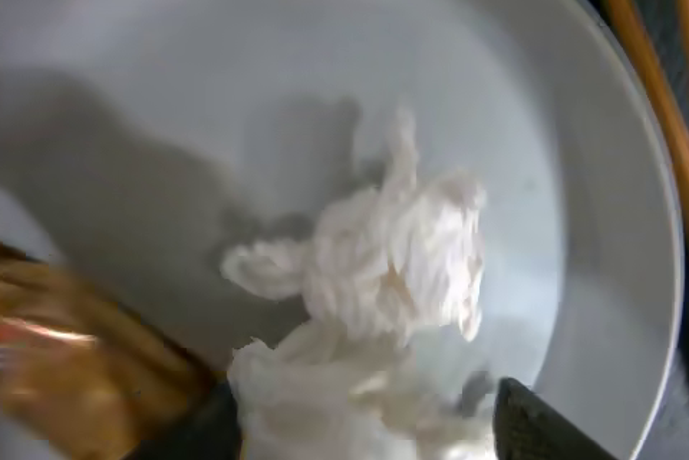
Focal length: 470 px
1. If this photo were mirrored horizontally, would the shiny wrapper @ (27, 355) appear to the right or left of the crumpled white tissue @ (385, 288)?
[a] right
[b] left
a
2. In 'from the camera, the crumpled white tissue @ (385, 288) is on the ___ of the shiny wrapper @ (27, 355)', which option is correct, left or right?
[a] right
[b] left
a
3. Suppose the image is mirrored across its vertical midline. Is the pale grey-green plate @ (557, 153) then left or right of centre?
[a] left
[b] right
a
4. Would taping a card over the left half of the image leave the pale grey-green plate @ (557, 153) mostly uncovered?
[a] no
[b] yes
b
